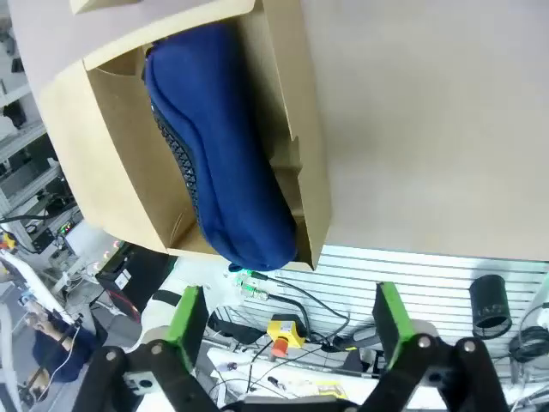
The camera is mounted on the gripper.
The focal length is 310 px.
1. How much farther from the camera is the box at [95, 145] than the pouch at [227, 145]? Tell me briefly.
by 0.078 meters
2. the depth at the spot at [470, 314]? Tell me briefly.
The depth is 0.558 meters.
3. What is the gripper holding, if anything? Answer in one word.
Nothing
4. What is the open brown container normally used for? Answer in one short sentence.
It is normally used for storing or shipping things.
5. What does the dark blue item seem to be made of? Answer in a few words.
Soft fabric
